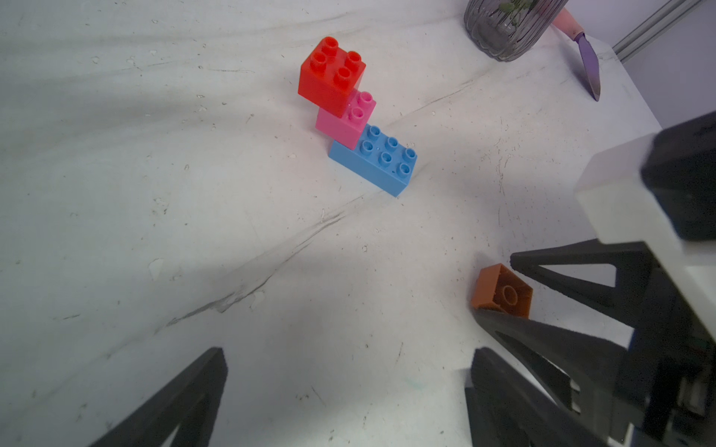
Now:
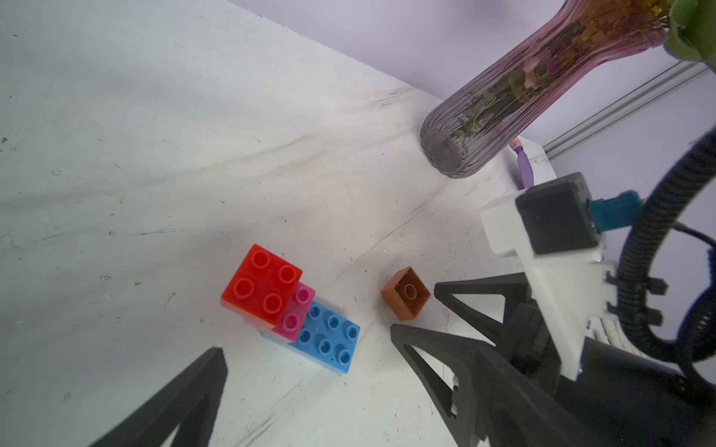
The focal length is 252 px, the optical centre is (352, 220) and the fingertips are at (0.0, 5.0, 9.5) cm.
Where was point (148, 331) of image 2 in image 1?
[237, 137]
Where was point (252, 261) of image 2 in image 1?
[325, 43]
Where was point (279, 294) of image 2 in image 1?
[348, 68]
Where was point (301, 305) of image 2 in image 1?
[365, 104]
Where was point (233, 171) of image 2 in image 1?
[288, 34]
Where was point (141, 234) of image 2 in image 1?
[222, 70]
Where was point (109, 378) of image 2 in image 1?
[214, 161]
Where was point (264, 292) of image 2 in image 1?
[336, 64]
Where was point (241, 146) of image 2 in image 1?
[293, 15]
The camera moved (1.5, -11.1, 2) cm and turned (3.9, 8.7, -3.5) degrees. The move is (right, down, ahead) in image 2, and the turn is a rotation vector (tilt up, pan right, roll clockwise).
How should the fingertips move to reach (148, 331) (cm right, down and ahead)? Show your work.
Match in image 1: (237, 137)
Lens distortion: small
Corrected for the turn = (237, 137) rotated by (-3.9, -8.7, 3.5) degrees = (195, 141)
Disparity in y = 141 - 331 = -190 px
Pixels from centre = 141 - 220 = -79 px
Depth = (focal length · move down - pixels from centre · move ahead) / disparity = (252 · (-11.1) - (-79) · 2) / (-190) = (-2797.2 - (-158)) / (-190) = -2639.2 / (-190) = 13.9 cm
Right of the camera ≈ -11.3 cm
Down from the camera ≈ 5.8 cm
Offset = (right, down, depth) - fingertips = (-11.3, 5.8, 13.9) - (0.0, 5.0, 9.5) = (-11.3, 0.8, 4.4) cm
Is that point where the fingertips would close? no
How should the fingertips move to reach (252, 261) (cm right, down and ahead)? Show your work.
Match in image 1: (325, 43)
Lens distortion: small
Corrected for the turn = (325, 43) rotated by (-3.9, -8.7, 3.5) degrees = (298, 61)
Disparity in y = 61 - 261 = -200 px
Pixels from centre = 61 - 220 = -159 px
Depth = (focal length · move down - pixels from centre · move ahead) / disparity = (252 · (-11.1) - (-159) · 2) / (-200) = (-2797.2 - (-318)) / (-200) = -2479.2 / (-200) = 12.4 cm
Right of the camera = (x - centre x) · depth / focal length = (252 - 352) · 12.4 / 252 = -4.9 cm
Down from the camera = (y - centre y) · depth / focal length = (261 - 220) · 12.4 / 252 = 2.0 cm
Offset = (right, down, depth) - fingertips = (-4.9, 2.0, 12.4) - (0.0, 5.0, 9.5) = (-4.9, -3.0, 2.9) cm
Is that point where the fingertips would close? no
